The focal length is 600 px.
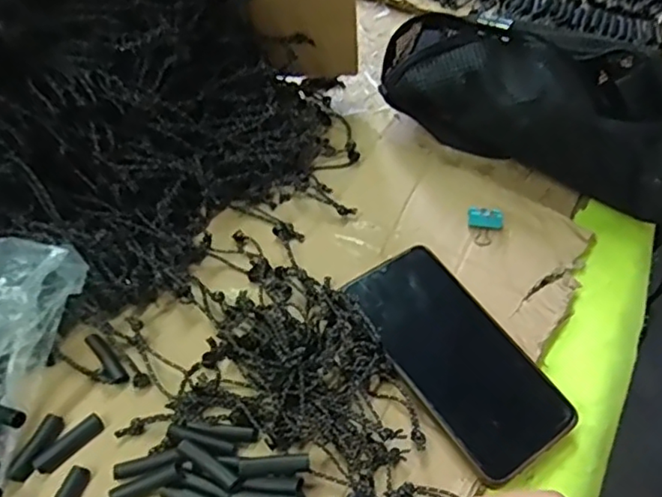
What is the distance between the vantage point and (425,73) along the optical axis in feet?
1.51

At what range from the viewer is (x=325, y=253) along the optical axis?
0.43 meters

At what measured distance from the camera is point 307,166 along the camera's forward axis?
1.560ft

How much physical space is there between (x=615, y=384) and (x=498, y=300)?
3.93 inches

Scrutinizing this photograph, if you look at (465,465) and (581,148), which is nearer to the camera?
(465,465)

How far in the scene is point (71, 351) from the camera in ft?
1.28

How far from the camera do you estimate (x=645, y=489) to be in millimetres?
1068

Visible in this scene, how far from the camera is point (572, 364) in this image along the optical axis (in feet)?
1.27

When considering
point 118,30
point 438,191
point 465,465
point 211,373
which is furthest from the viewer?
point 438,191

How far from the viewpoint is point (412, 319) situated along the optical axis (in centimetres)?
38.8

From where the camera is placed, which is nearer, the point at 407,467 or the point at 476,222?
the point at 407,467

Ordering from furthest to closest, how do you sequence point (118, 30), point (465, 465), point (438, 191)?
1. point (438, 191)
2. point (118, 30)
3. point (465, 465)

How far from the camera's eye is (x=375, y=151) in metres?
0.50

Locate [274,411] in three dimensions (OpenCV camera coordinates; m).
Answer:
(-0.031, 0.095, 0.353)

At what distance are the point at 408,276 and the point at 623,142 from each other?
191 millimetres

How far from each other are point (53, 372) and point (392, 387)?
0.20 m

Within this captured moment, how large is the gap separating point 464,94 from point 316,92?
0.15 m

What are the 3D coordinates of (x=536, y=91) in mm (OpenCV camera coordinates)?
(150, -114, 423)

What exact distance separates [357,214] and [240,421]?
0.17m

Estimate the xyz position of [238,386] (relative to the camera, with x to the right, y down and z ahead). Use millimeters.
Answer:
(-53, 84, 371)

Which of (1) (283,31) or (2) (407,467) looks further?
(1) (283,31)

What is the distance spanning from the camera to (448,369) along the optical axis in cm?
36.6

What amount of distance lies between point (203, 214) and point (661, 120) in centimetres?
34.1
